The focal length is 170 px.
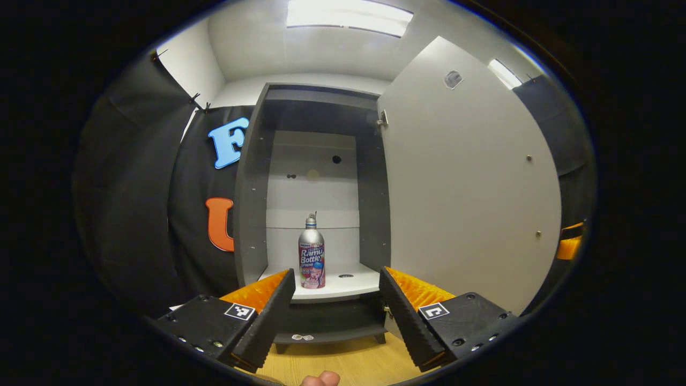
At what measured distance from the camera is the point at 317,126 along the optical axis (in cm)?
60.6

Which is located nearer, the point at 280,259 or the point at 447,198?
the point at 447,198

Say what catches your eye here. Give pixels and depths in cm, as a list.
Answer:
- silver bottle [312, 252]: 36.4 cm
- white shelf [343, 287]: 36.4 cm
- grey cabinet [252, 203]: 38.4 cm
- cabinet door [466, 177]: 19.6 cm

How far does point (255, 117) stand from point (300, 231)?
42.7 centimetres

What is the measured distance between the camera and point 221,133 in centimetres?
76.8

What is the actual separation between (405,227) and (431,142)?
0.653ft

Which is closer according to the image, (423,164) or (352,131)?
(423,164)

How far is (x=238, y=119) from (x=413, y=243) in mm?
1124

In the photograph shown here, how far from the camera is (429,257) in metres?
0.26

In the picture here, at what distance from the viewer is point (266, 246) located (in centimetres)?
51.5

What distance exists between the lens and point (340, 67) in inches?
59.52

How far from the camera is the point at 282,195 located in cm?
57.9

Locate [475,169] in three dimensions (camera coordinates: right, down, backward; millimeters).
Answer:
(184, -40, -181)

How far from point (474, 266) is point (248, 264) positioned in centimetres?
42.4

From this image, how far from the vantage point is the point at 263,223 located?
0.50 metres

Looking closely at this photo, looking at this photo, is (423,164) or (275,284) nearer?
(275,284)

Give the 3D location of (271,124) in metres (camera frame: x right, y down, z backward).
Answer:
(-0.251, -0.287, -0.536)

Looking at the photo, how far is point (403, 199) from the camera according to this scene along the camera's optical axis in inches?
13.86
